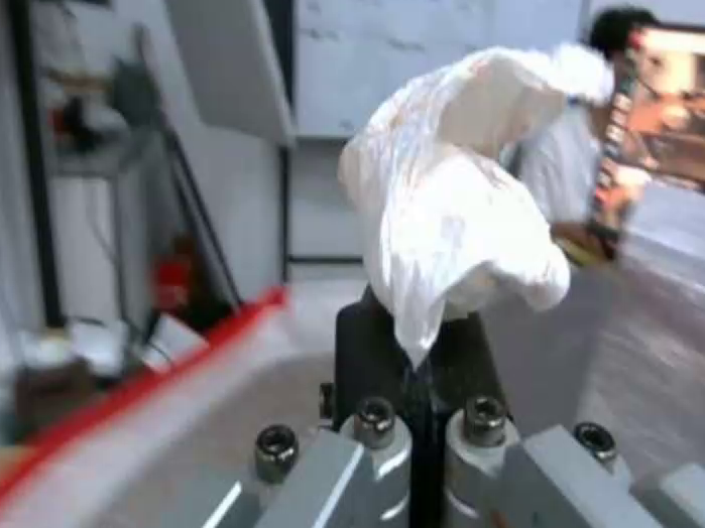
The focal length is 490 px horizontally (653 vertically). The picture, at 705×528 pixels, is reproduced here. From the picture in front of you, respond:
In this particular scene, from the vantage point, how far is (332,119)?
8.552 ft

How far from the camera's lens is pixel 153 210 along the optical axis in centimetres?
263.3

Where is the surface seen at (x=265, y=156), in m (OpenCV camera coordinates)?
(-0.480, -0.446, 2.738)

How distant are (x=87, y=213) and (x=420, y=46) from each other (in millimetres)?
1752

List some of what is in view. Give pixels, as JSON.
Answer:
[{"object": "crumpled white tissue", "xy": [455, 215]}]

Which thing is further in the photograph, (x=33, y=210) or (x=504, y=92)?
(x=33, y=210)

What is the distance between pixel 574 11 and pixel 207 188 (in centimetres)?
219.0

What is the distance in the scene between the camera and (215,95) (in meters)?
1.621

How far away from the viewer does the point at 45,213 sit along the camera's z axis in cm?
127.9

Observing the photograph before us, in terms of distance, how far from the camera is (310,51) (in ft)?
8.229

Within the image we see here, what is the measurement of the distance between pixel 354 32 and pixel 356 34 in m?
0.013

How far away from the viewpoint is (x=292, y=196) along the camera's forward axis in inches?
109.95

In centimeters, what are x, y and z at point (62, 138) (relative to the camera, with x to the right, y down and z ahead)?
(-97.8, -31.7, 166.2)

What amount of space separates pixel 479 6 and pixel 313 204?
1.203 m

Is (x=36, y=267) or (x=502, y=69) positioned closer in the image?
(x=502, y=69)

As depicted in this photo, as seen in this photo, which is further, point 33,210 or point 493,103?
point 33,210

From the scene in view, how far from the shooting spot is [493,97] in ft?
0.412

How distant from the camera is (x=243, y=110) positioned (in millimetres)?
1586
